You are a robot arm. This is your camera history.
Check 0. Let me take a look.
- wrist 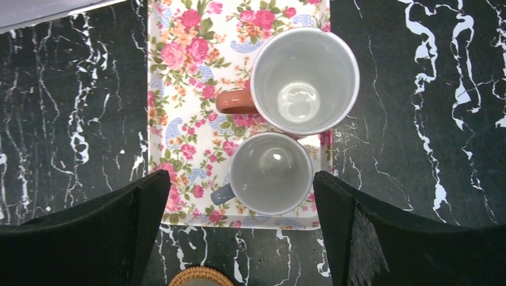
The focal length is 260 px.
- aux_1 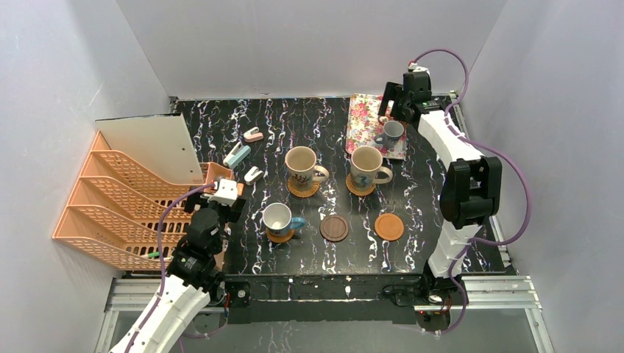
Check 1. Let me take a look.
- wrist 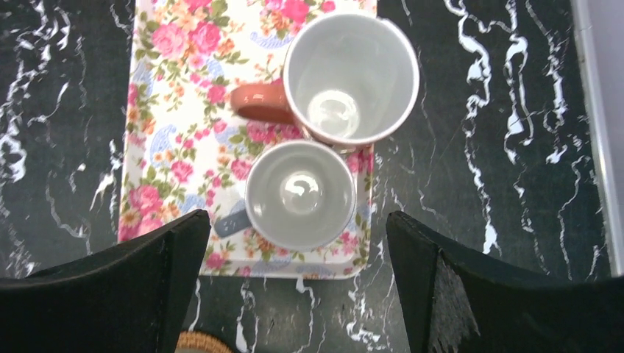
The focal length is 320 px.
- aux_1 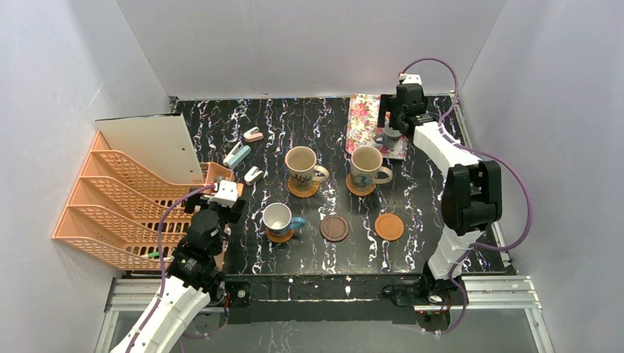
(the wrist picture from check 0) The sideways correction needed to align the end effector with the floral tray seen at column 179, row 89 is 80 mm to the left.
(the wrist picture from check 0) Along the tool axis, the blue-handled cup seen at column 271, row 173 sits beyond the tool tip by 83 mm.
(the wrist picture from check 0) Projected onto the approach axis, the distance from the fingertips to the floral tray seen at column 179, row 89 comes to 176 mm.
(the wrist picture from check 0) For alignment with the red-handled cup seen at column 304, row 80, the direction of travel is right.
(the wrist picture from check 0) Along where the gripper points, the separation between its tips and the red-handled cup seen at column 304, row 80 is 151 mm.
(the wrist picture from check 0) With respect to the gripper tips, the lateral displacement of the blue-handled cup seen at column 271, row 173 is 29 mm to the right.
